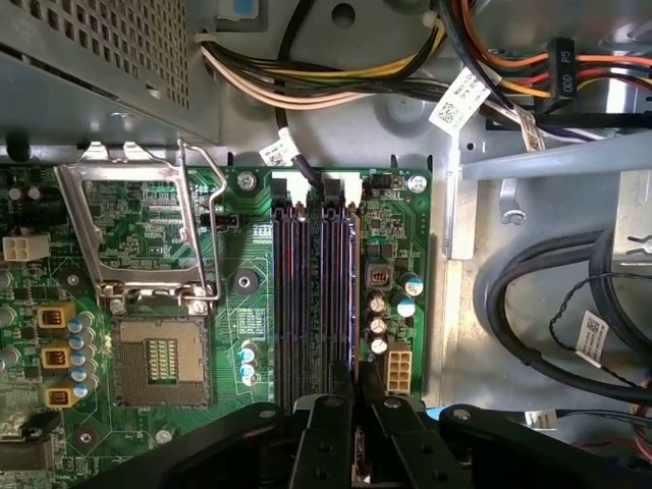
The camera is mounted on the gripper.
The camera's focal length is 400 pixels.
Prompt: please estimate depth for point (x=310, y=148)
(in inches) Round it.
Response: About 7 inches from the camera.

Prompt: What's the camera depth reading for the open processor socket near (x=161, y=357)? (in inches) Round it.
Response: 7 inches, roughly.

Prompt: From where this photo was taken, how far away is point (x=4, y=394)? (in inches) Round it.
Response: 7 inches, roughly.

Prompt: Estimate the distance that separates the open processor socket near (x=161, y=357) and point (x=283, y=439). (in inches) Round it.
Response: roughly 4 inches

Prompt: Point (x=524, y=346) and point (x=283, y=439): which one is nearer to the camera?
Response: Pretty sure it's point (x=283, y=439).

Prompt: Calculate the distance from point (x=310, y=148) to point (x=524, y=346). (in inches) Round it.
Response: It's about 5 inches.

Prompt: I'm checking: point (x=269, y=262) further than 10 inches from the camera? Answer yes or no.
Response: No.

